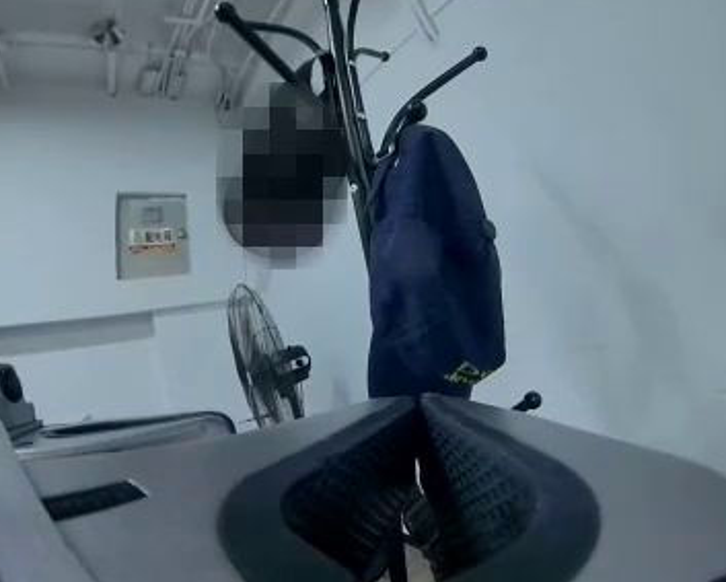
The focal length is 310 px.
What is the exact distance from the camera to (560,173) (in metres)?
0.650

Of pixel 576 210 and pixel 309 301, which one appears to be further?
pixel 309 301

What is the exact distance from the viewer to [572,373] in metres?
0.707

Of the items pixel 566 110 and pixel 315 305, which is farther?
pixel 315 305

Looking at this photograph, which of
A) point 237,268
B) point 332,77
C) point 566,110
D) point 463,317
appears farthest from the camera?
point 237,268

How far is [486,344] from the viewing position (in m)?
0.227

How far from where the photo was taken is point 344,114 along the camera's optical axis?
372 millimetres

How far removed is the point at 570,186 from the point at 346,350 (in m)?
1.220

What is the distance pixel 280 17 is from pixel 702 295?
8.257 ft

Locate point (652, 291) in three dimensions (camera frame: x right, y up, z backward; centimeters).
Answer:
(64.3, -2.5, -52.4)

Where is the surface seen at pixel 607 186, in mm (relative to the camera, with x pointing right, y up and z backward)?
(571, 232, -563)

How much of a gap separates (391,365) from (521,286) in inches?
27.40

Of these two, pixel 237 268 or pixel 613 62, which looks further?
pixel 237 268

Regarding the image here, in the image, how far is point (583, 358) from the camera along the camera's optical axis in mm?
680

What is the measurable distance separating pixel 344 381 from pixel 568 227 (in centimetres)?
128.6

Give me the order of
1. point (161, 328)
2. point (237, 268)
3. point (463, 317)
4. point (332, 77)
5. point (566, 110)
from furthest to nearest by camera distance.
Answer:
point (237, 268)
point (161, 328)
point (566, 110)
point (332, 77)
point (463, 317)

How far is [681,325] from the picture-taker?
1.576ft

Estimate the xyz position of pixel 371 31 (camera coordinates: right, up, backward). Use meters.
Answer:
(-0.002, 1.171, -1.129)

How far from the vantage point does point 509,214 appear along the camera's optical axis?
786 millimetres

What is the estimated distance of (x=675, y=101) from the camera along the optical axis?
391mm

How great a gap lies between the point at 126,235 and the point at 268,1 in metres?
1.840

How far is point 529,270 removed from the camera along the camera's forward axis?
765 millimetres

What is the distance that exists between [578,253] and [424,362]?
2.157 feet
